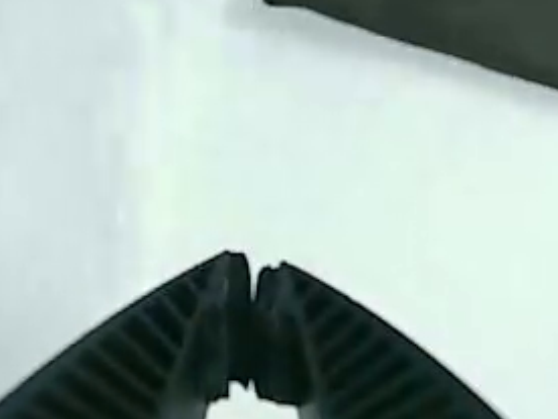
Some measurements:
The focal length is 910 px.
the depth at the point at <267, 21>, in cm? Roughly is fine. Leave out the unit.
23
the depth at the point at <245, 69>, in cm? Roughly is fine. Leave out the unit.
24
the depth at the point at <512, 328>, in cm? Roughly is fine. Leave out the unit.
27
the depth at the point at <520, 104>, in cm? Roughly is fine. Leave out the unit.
24
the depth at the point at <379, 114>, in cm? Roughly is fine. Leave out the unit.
24
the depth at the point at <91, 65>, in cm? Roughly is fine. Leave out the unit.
23
